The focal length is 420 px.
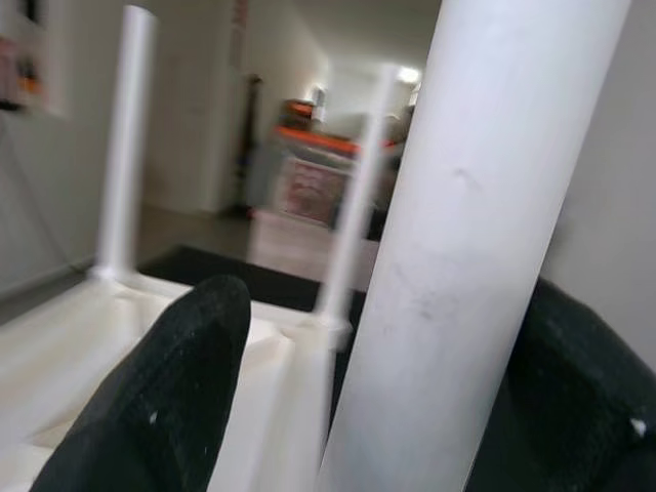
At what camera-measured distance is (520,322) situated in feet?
0.249

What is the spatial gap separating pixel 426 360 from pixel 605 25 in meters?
0.062

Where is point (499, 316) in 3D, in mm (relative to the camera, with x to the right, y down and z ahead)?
(30, 13, 72)

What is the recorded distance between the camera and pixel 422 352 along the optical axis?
0.244 ft

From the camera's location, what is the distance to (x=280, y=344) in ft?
1.744

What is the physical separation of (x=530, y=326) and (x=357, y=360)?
1.31 inches

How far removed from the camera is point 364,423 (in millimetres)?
80

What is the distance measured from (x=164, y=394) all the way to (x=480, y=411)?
2.18 inches

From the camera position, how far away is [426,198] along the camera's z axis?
7.3cm

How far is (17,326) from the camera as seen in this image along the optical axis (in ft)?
1.437

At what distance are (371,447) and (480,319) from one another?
3.2cm

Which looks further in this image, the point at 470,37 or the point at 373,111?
the point at 373,111

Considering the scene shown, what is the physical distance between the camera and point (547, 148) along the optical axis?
68mm

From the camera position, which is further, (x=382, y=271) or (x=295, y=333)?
(x=295, y=333)

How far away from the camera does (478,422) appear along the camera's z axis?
78 mm

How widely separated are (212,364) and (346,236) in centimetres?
46.1

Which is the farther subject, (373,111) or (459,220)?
(373,111)

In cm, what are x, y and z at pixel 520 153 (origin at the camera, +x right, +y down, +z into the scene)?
(3.1, -1.4, 6.7)

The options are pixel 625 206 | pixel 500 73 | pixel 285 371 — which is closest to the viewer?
pixel 500 73

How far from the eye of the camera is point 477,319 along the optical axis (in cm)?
7.2

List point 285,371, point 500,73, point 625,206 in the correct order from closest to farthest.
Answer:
point 500,73, point 285,371, point 625,206

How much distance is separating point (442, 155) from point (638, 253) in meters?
0.847

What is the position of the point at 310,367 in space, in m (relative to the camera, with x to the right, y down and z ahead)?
(-0.022, 0.148, 0.498)
